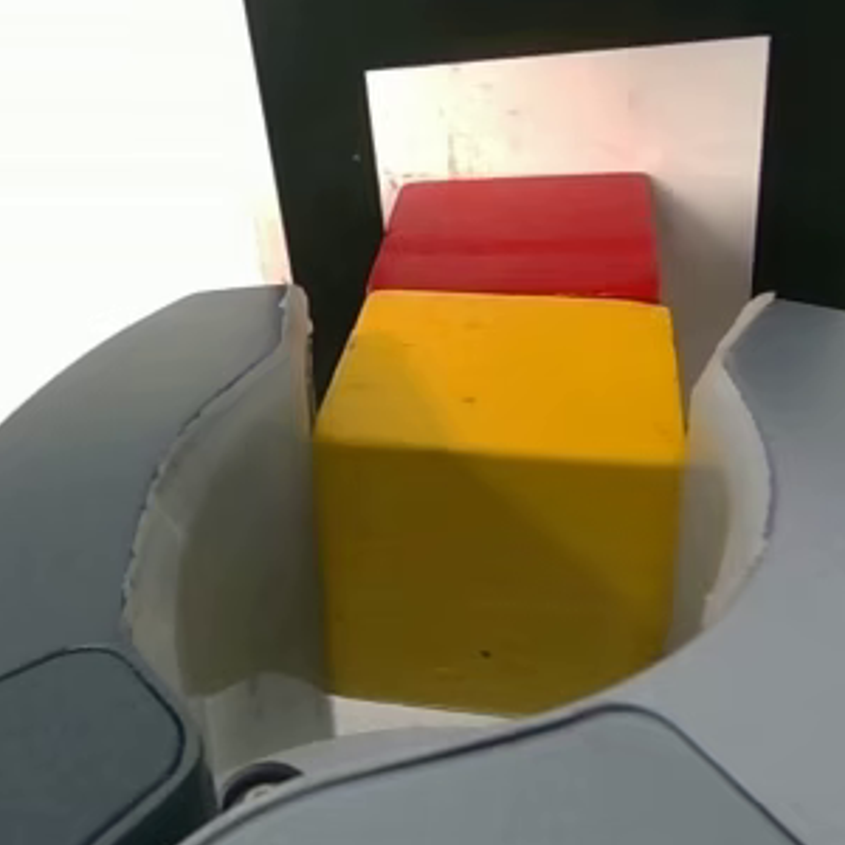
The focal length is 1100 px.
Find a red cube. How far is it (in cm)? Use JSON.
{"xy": [511, 235], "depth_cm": 16.1}
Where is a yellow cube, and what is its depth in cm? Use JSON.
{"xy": [497, 440], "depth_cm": 11.2}
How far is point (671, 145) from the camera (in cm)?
17.3
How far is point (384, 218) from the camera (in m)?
0.190
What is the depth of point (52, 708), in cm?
7.1
